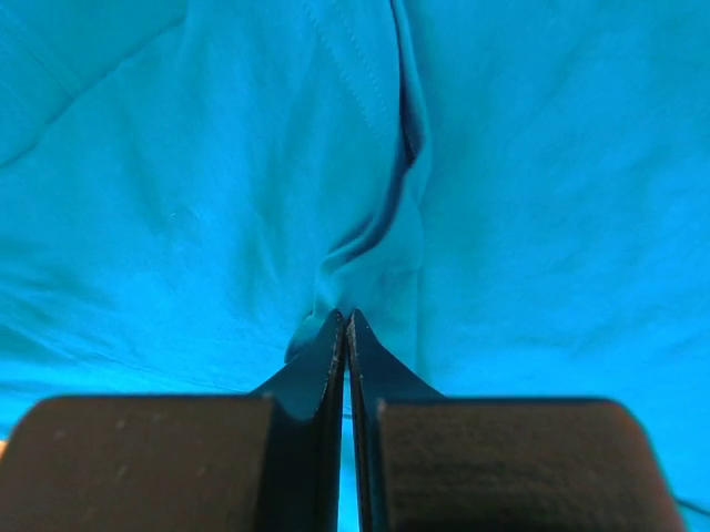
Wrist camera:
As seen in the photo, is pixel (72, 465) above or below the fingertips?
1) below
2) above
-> 1) below
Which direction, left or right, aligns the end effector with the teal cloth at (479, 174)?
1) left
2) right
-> 2) right
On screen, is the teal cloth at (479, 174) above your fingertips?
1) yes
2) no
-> 1) yes
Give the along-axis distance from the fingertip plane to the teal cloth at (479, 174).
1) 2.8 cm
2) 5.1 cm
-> 1) 2.8 cm
